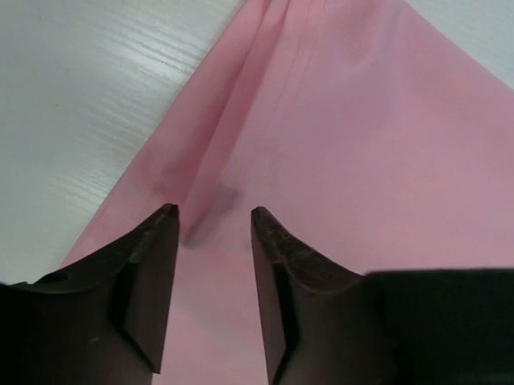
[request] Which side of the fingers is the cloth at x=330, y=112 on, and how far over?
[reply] right 59 mm
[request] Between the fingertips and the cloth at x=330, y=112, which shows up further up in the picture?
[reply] the cloth at x=330, y=112
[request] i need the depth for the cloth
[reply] 183 mm
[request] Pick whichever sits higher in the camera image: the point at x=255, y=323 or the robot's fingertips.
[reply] the robot's fingertips
